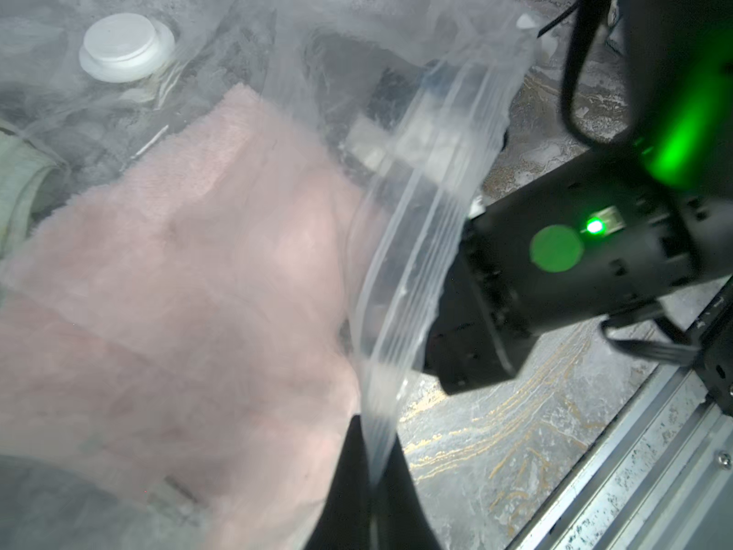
The depth at the spot at pixel (x=624, y=418) is 22.9cm.
The distance separating the spot at pixel (x=630, y=274) and the spot at pixel (x=71, y=524) is roughly 26.7cm.
The range from the camera to the spot at pixel (x=107, y=50) is 18.6cm.
The picture puts the spot at pixel (x=630, y=274) at a depth of 9.2cm.
The camera is separated from the spot at pixel (x=96, y=79) by 19.2cm.
The depth of the spot at pixel (x=210, y=208) is 17.7cm.
The Euclidean distance from the spot at pixel (x=96, y=79) to the spot at pixel (x=57, y=186) measures 6.8cm.
From where the picture was taken, the spot at pixel (x=57, y=186) is about 18.1cm away.
